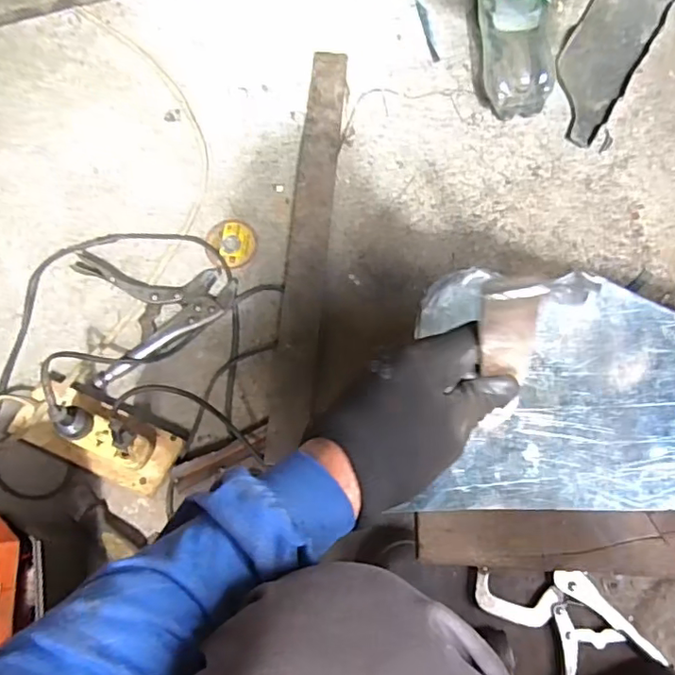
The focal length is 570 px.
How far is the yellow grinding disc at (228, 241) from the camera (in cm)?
77.4
